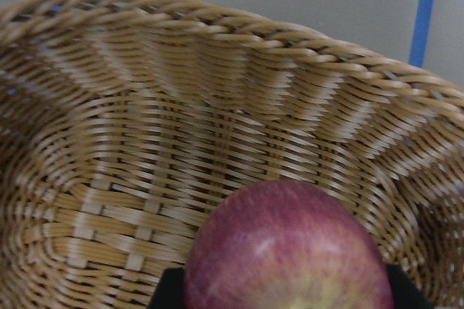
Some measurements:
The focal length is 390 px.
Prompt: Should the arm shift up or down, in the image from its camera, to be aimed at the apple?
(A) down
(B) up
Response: B

